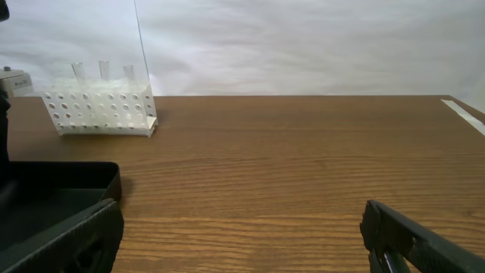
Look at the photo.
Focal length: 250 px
How far left or right should I steer the arm to line up with the white rack at (99, 113)? 285 millimeters to the left
Compute the distance along the gripper's forward axis from the finger tips to the white rack at (99, 113). roughly 319 millimeters
